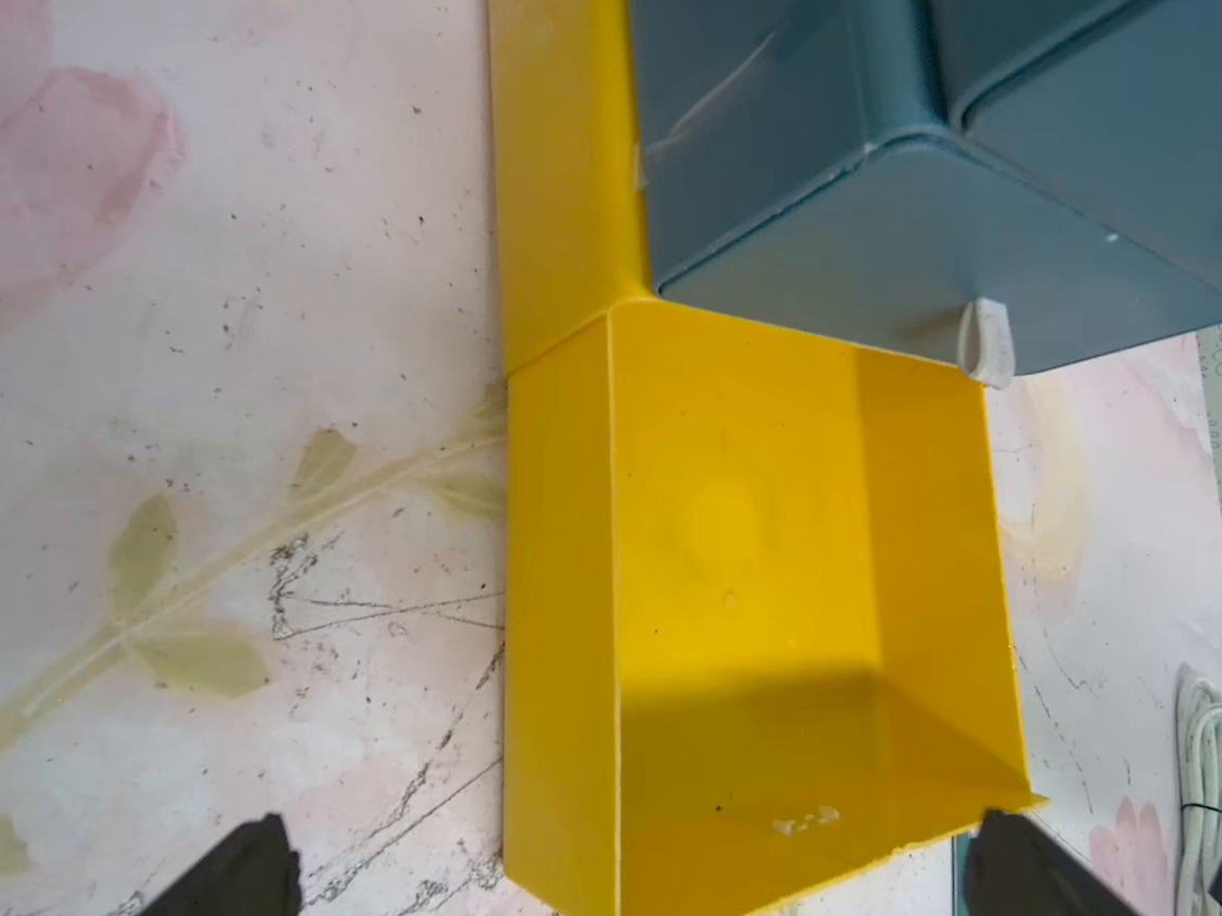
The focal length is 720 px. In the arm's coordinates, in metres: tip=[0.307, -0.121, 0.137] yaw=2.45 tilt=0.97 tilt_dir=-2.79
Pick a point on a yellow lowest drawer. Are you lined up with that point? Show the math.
Yellow lowest drawer: pixel (765, 695)
Spot straight below the gripper: (360, 789)
Gap right in the image ~ 0.146 m
Gap up in the image ~ 0.023 m
Image right, in the arm's axes = (cos(yaw), sin(yaw)) = (cos(2.45), sin(2.45)) = (-0.770, 0.638)
Image up, in the arm's axes = (-sin(yaw), cos(yaw)) = (-0.638, -0.770)
Move = gap right * image right + gap up * image up = 0.146 * (-0.770, 0.638) + 0.023 * (-0.638, -0.770) = (-0.127, 0.075) m
Target = tip + move = (0.307, -0.121) + (-0.127, 0.075) = (0.180, -0.046) m
Distance to move = sqrt((-0.127)**2 + 0.075**2) = 0.147 m
Lined up (within 0.02 m)? 0.147 >= 0.02, so no
